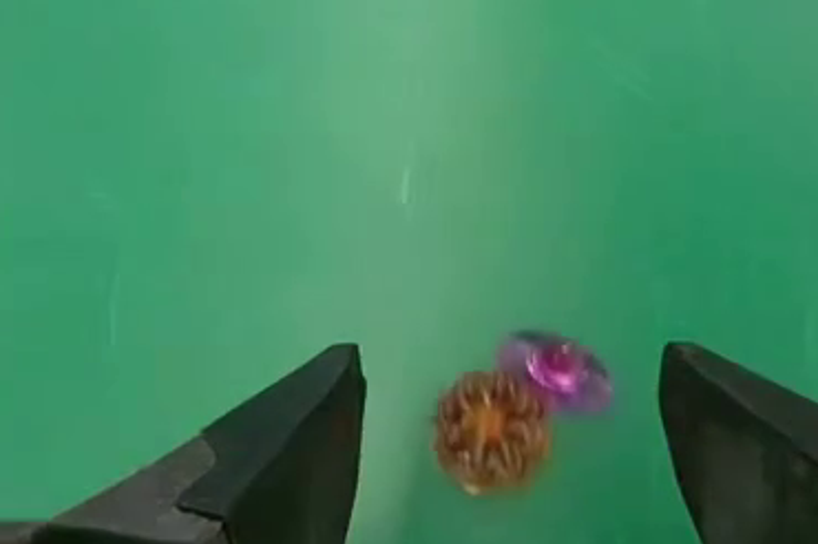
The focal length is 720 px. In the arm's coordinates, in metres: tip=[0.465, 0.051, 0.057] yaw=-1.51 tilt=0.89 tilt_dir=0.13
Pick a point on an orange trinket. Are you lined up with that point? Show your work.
Orange trinket: pixel (491, 430)
Where the gripper would land if lowered straight down: (513, 442)
Offset right in the image ~ -0.004 m
Offset up in the image ~ 0.003 m
Image right, in the arm's axes = (cos(yaw), sin(yaw)) = (cos(-1.51), sin(-1.51)) = (0.061, -0.998)
Image up, in the arm's axes = (-sin(yaw), cos(yaw)) = (0.998, 0.061)
Move = offset right * image right + offset up * image up = -0.004 * (0.061, -0.998) + 0.003 * (0.998, 0.061) = (0.003, 0.004) m
Target = tip + move = (0.465, 0.051) + (0.003, 0.004) = (0.468, 0.055) m
Length of the move = sqrt(0.003**2 + 0.004**2) = 0.005 m
Lined up (within 0.02 m)? 0.005 < 0.02, so yes
